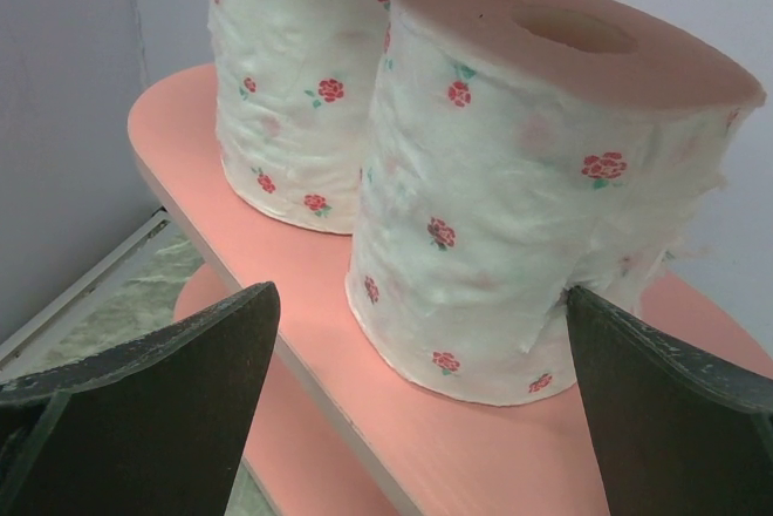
what sideways move puts the gripper in line with the rose-printed white roll at (558,110) in inches?
Answer:
right 1.3
